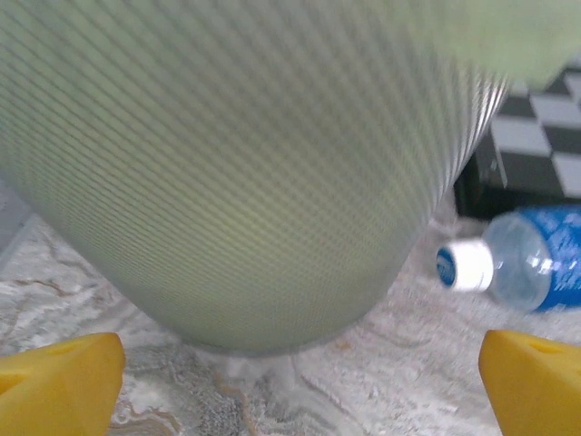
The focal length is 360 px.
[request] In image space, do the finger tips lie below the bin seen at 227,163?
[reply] yes
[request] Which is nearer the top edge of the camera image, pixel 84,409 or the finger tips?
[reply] the finger tips
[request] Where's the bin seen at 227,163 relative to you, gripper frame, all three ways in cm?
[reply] 1.7 cm left, 4.8 cm up, 1.0 cm forward
